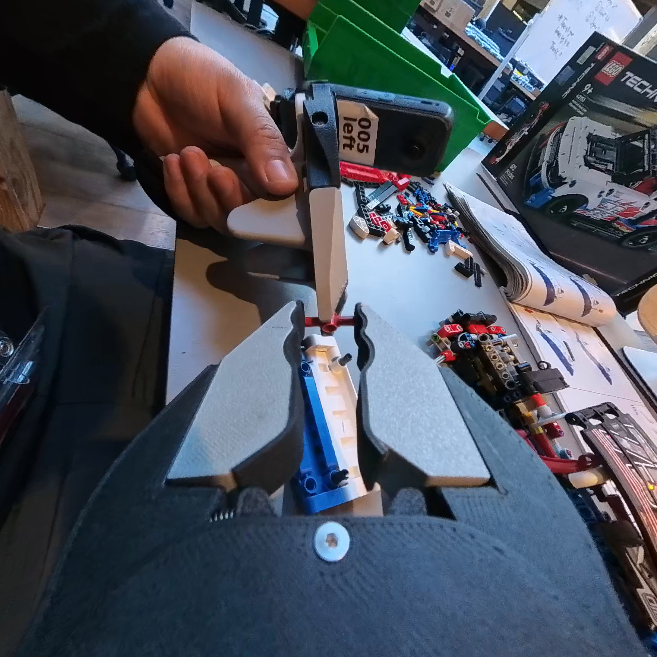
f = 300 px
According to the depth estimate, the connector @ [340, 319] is 14.4 cm from the camera.
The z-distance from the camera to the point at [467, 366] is 24.4 cm.
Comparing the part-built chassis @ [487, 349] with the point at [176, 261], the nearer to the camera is the point at [176, 261].
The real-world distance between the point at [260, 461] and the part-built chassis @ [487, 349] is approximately 22.3 cm.
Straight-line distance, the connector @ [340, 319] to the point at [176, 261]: 12.3 cm.
